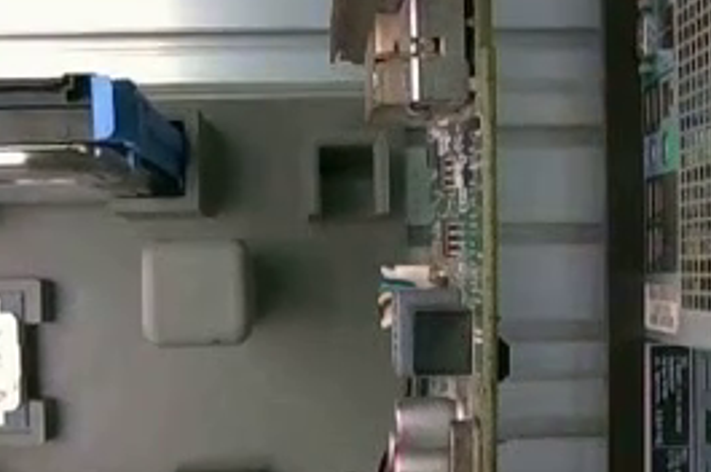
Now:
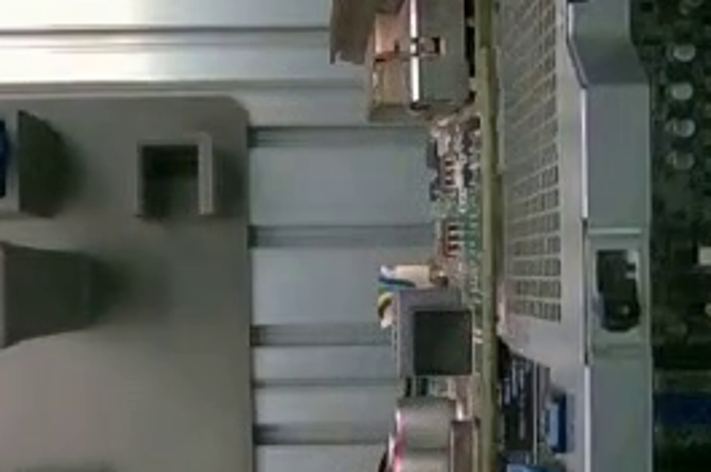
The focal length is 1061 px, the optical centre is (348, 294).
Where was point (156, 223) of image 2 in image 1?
[321, 223]
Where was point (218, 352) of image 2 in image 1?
[377, 349]
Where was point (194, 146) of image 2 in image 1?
[368, 146]
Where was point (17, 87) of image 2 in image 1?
[178, 87]
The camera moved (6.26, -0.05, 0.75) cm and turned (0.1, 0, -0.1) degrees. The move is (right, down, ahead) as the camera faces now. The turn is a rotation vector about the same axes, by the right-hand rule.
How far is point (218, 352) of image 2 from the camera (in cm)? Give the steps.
Same point in image 1: (377, 349)
Lens distortion: small
Corrected for the turn = (377, 349) rotated by (-0.1, 0, 0.1) degrees = (377, 351)
Shift in x = 377 − 218 = 159 px
Pixels from centre = 377 − 348 = 29 px
Depth = (focal length × move right − pixels from centre × move ahead) ÷ shift = (1061 × 6.26 − 29 × 0.75) ÷ 159 = (6641.86 − 21.75) ÷ 159 = 6620.11 ÷ 159 = 41.6 cm
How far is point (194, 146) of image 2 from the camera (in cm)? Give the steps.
Same point in image 1: (368, 146)
Lens distortion: small
Corrected for the turn = (368, 146) rotated by (-0.1, 0, 0.1) degrees = (368, 148)
Shift in x = 368 − 194 = 174 px
Pixels from centre = 368 − 348 = 20 px
Depth = (focal length × move right − pixels from centre × move ahead) ÷ shift = (1061 × 6.26 − 20 × 0.75) ÷ 174 = (6641.86 − 15) ÷ 174 = 6626.86 ÷ 174 = 38.1 cm
